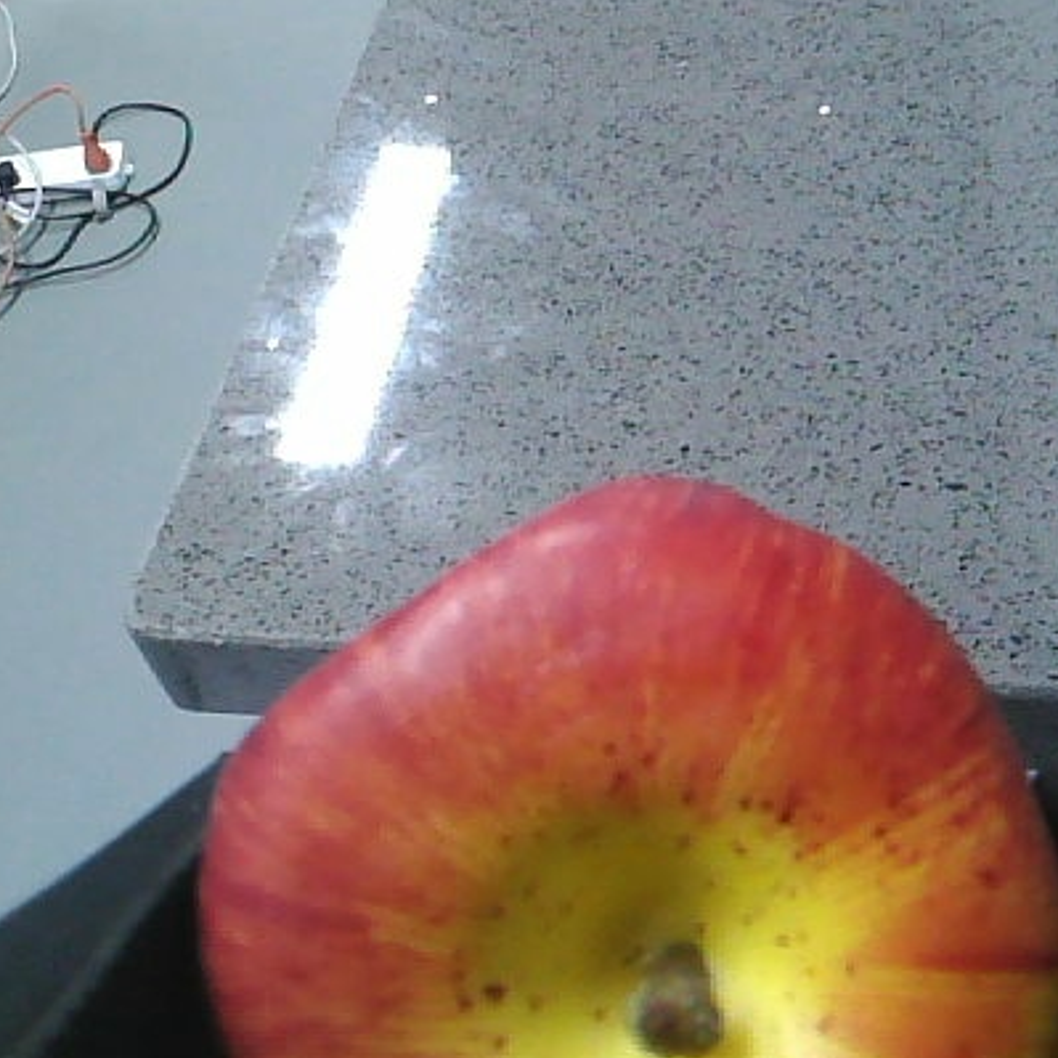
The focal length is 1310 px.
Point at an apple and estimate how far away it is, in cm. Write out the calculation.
Pixel: (645, 860)
Edge pixels: (208, 840), (1048, 840)
Apparent size = 1048 - 208 = 840 px
Actual size ≈ 6.0 cm
Distance from the camera = focal length * actual size / apparent size = 1310 * 6.0 / 840 = 9.4 cm
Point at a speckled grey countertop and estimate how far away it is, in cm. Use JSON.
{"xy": [934, 279], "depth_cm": 42.2}
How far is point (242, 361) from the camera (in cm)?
40.8
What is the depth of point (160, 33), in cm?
215.5
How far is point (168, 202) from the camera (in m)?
1.871
